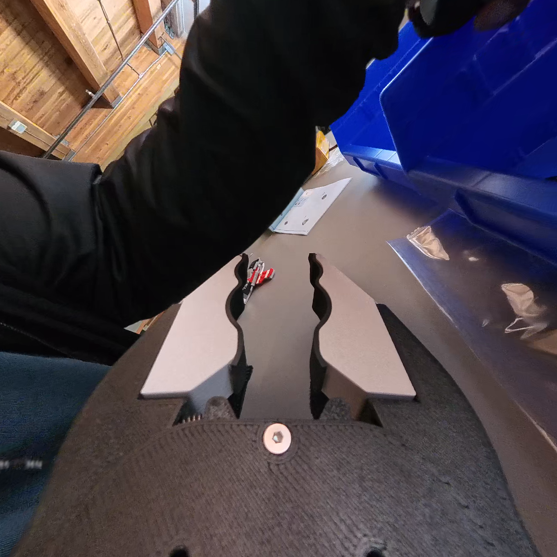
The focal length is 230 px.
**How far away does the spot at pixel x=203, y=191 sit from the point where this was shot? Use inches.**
~6.5 inches

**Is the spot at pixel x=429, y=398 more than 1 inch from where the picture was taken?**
Yes

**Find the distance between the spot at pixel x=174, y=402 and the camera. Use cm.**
~6.1 centimeters

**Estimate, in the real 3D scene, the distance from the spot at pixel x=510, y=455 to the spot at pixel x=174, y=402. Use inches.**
~4.9 inches

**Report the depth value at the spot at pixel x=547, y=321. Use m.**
~0.106 meters

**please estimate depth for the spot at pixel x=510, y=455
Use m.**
~0.090 meters

